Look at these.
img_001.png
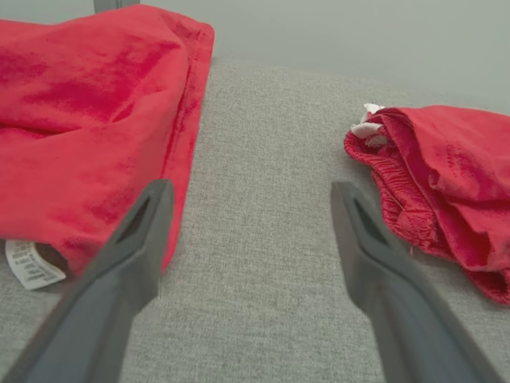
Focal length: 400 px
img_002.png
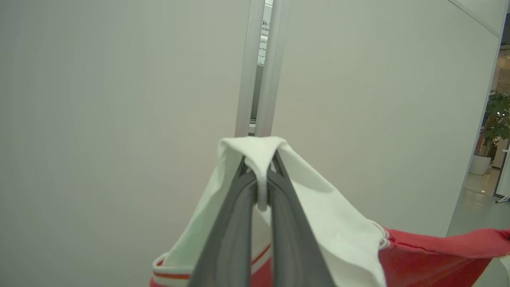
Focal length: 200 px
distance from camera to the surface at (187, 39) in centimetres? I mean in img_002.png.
Somewhere near 35.7 cm.
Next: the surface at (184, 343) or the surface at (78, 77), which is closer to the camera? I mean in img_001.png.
That would be the surface at (184, 343).
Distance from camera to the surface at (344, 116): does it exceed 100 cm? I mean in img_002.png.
no
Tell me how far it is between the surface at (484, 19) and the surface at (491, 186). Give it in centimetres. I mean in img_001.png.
Estimated: 58.6 cm.
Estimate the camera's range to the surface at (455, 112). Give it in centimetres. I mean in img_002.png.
Close to 68.2 cm.
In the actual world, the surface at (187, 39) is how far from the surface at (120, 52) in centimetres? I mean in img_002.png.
It's about 11.8 cm.
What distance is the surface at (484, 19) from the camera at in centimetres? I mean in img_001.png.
Roughly 64.1 cm from the viewpoint.
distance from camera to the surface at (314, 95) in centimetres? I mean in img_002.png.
Roughly 46.8 cm from the viewpoint.
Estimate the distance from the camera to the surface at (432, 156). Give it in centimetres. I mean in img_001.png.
That's 20.2 cm.
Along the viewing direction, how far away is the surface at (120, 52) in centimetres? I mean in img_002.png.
About 32.7 cm.
